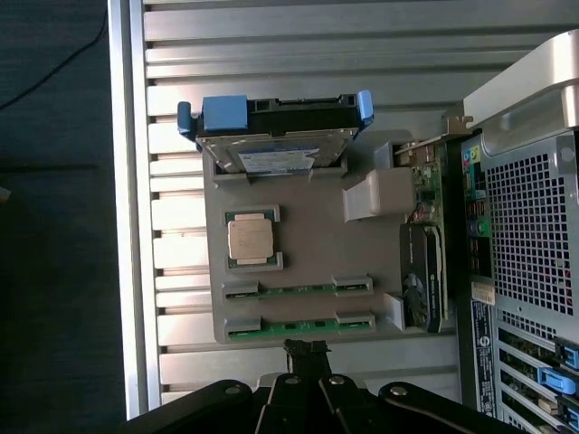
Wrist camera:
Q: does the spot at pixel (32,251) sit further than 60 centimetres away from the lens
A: Yep.
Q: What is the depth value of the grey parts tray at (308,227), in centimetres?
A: 36.3 centimetres.
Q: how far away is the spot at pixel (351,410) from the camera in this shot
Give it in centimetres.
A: 8.9 centimetres.
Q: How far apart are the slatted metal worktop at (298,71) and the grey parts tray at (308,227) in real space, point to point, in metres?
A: 0.166 metres.
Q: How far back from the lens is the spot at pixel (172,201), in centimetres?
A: 36.9 centimetres.
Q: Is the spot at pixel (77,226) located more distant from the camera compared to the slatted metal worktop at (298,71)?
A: Yep.
